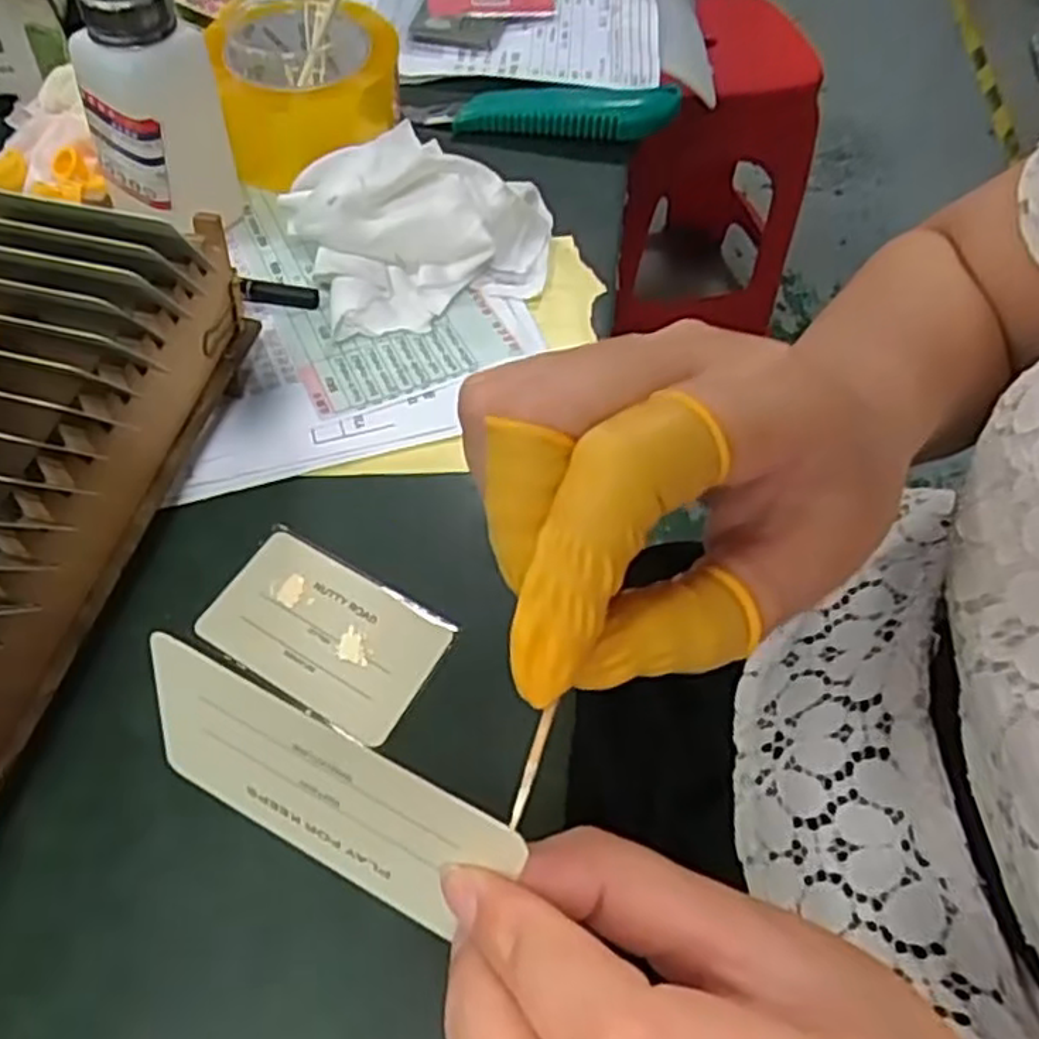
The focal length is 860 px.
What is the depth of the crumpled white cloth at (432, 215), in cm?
42.0
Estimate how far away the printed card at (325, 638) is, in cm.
32.3
